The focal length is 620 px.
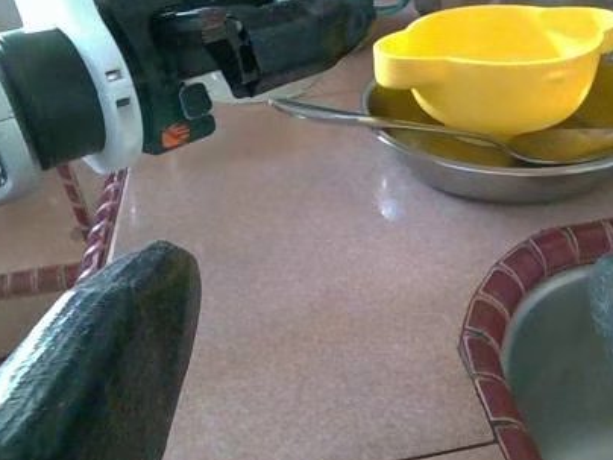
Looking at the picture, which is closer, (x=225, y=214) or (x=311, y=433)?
(x=311, y=433)

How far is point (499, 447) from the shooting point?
0.192 m

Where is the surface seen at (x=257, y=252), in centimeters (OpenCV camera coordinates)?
(-2.3, 1.1, 28.9)

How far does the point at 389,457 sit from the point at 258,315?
0.085 meters

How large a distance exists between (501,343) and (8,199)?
184 millimetres

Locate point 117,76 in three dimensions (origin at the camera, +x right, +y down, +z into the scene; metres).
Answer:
(-0.063, -0.051, 0.208)

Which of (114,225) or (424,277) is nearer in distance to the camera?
(424,277)

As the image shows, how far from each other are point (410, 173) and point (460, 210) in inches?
1.69

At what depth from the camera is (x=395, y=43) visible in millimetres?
336

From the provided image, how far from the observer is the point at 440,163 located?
0.920 ft

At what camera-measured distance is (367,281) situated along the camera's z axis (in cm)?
26.3

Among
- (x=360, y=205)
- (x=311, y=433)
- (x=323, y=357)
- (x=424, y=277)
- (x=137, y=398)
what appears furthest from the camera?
(x=360, y=205)

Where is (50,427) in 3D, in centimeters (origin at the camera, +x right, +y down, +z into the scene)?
(-2.4, 1.9, 6.0)

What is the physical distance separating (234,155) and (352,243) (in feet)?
0.384

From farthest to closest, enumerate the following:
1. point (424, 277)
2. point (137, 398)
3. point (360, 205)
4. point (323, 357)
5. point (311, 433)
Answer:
point (360, 205)
point (424, 277)
point (323, 357)
point (311, 433)
point (137, 398)

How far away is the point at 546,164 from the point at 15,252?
1.343 ft

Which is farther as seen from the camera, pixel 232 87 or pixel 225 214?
pixel 225 214

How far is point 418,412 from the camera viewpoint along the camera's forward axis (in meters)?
0.205

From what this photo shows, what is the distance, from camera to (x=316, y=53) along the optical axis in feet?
0.759

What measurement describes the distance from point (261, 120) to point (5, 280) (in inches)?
9.48

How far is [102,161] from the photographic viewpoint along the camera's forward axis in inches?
8.93

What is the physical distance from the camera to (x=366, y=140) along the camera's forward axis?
0.365 metres

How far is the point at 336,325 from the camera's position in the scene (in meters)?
0.244
